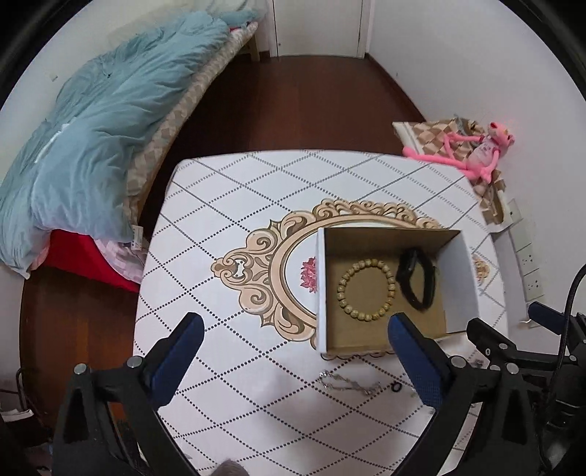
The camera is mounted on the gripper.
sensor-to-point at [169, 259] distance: 29 centimeters
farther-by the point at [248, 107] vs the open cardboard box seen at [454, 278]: 94 centimeters
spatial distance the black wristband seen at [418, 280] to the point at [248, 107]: 136 centimeters
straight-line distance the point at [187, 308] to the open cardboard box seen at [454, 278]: 34 centimeters
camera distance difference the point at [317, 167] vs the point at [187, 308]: 9 centimeters
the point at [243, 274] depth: 28 centimeters
